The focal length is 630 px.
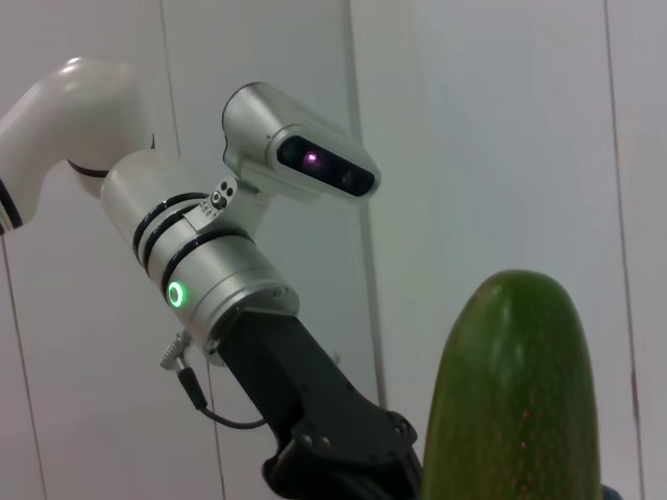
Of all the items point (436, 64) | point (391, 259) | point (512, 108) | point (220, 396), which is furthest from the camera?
point (220, 396)

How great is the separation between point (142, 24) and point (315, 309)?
68.3 cm

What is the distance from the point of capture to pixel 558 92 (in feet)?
1.905

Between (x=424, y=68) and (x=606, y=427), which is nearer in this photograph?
(x=606, y=427)

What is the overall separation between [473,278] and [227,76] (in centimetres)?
75.4

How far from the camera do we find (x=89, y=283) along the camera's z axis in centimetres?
132.2

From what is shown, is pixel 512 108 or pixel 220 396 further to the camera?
pixel 220 396

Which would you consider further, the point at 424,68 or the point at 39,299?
the point at 39,299

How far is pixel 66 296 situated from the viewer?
1.320 meters

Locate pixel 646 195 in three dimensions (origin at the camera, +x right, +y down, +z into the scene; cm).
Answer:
(23.6, -4.4, 49.2)

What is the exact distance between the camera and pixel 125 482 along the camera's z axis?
138.4 centimetres

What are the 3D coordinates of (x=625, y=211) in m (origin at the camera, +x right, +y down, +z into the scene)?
(0.231, -0.032, 0.517)

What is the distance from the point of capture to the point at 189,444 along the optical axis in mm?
1391

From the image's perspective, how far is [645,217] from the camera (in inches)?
19.49

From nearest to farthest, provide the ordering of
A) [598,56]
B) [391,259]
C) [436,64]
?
[598,56], [436,64], [391,259]

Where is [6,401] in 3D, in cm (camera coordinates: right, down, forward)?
(-69.6, 31.3, 132.9)

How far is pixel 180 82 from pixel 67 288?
0.485 meters

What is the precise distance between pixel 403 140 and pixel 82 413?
90.5 cm

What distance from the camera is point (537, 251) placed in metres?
0.647

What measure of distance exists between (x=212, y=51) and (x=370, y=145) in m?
0.410

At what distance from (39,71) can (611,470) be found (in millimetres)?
1225

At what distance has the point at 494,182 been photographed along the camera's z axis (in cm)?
71.2

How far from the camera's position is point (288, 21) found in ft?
4.244
